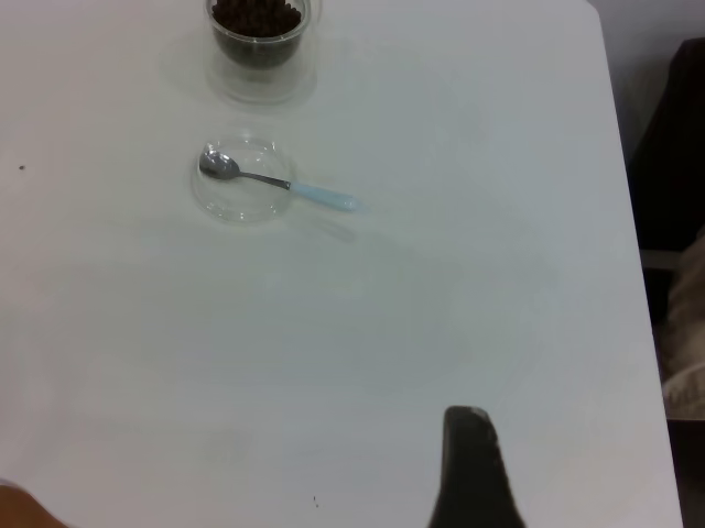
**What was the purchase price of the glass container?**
The purchase price of the container cannot be determined from the photo.

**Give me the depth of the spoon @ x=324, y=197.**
about 21.9 inches

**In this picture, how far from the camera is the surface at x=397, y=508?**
about 17.4 inches

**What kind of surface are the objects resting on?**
The objects are resting on a smooth white tabletop.

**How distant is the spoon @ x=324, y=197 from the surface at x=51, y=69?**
about 10.4 inches

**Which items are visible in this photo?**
The photo shows a glass container of dark brown pieces, a spoon on a small clear dish, and part of a dark gripper above a table.

